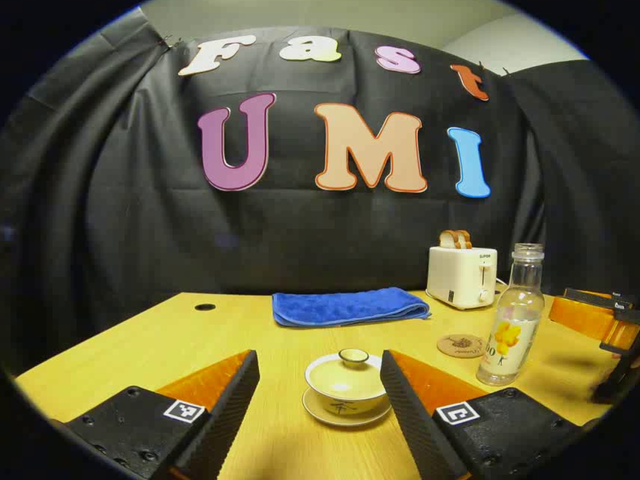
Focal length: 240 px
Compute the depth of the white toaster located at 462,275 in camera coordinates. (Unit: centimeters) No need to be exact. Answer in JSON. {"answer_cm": 47}
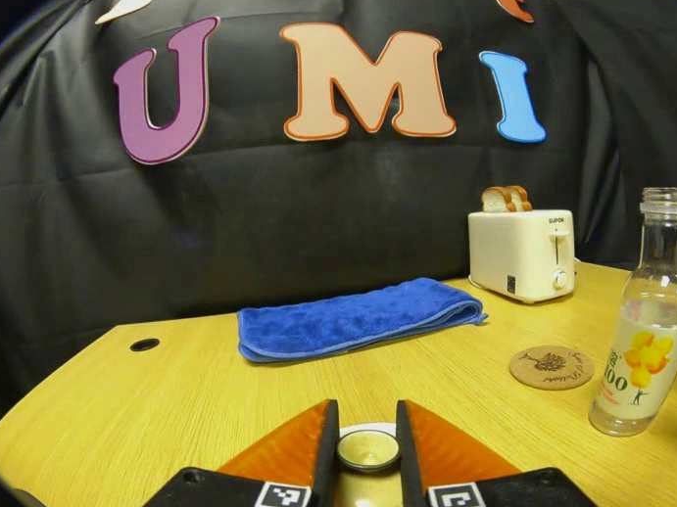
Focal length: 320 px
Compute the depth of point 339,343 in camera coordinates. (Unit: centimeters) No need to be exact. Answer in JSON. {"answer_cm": 35}
